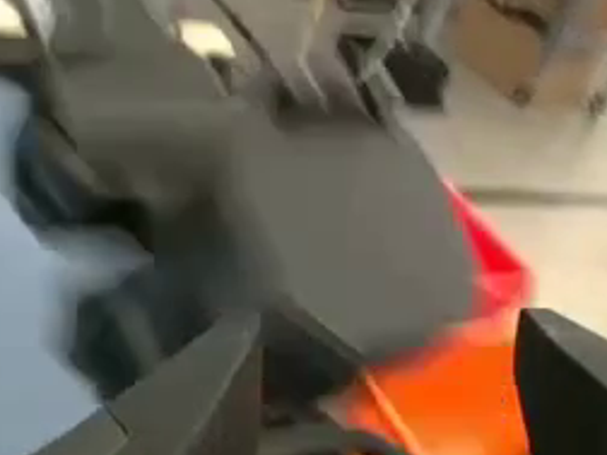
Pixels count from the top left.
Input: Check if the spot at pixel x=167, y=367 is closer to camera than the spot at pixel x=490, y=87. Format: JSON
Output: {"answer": true}
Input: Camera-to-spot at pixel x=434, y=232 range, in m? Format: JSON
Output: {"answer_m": 0.18}
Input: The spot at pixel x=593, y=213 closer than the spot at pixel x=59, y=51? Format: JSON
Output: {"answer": false}
